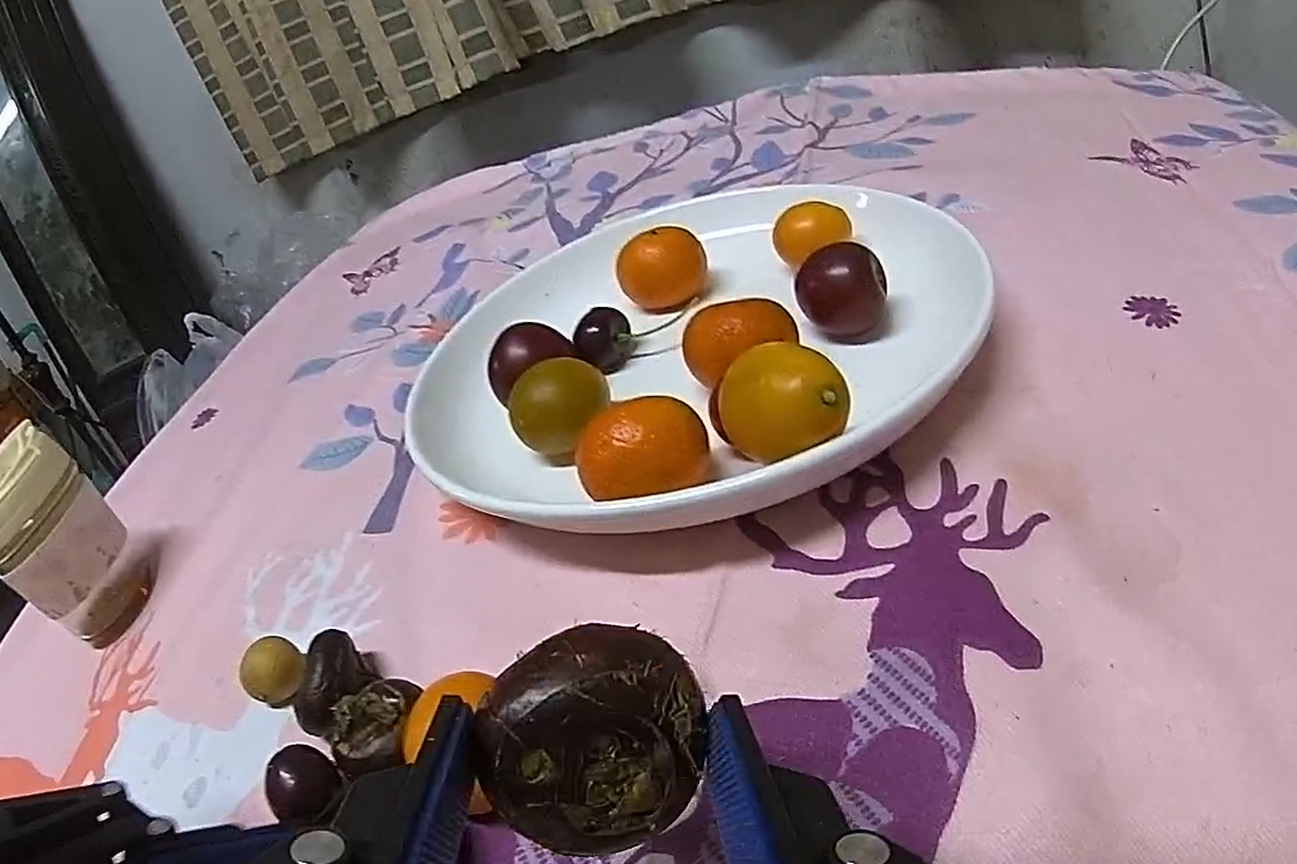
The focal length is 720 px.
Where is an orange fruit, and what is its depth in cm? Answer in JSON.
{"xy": [649, 444], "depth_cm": 21.3}
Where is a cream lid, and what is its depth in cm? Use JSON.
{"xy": [31, 475], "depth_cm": 29.2}
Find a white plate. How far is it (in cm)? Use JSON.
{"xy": [462, 439], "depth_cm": 30.2}
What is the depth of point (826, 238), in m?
0.296
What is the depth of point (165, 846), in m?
0.159
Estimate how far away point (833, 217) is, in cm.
29.5
